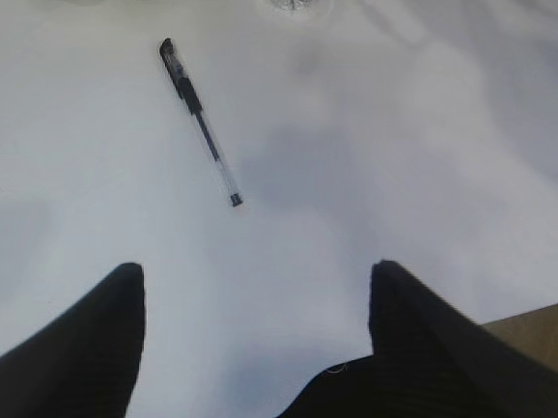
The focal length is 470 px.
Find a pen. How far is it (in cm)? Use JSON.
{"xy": [179, 77], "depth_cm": 38.9}
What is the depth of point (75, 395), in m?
0.08
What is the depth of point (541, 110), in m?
0.44
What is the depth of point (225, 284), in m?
0.36
